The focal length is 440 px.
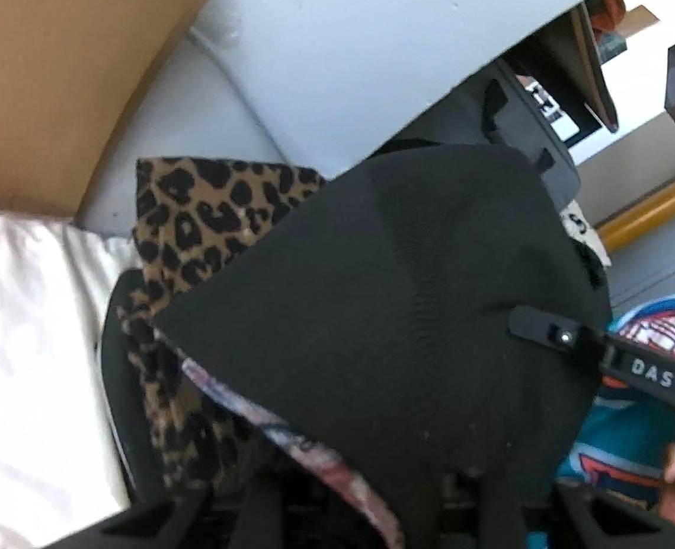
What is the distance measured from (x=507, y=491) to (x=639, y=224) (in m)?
1.147

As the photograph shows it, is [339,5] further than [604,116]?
No

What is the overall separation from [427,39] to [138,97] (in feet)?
0.655

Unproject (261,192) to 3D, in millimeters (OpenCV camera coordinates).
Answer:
(-54, -58, 301)

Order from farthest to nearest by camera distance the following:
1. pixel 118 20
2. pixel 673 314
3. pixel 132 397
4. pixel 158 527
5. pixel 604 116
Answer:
1. pixel 604 116
2. pixel 673 314
3. pixel 132 397
4. pixel 118 20
5. pixel 158 527

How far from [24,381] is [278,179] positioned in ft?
0.713

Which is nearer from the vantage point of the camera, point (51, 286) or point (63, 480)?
point (63, 480)

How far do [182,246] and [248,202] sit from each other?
0.070 meters

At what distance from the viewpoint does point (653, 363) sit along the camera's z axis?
179mm

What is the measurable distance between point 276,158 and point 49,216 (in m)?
0.178

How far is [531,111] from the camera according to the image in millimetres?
597

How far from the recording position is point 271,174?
1.026 ft

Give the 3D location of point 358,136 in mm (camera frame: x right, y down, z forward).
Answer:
(16, -118, 359)

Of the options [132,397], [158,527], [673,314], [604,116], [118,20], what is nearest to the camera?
[158,527]

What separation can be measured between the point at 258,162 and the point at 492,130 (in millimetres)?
420

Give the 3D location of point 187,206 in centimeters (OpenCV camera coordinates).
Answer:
(-8.9, -4.2, 24.9)

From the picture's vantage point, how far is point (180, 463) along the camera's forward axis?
0.184 m

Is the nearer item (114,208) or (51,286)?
(51,286)

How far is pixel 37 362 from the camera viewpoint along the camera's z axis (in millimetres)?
203

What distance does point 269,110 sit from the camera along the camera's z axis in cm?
29.9

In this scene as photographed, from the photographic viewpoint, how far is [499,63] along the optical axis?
0.539 meters

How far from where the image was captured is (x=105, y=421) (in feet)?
0.696

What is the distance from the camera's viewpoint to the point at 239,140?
1.012 ft
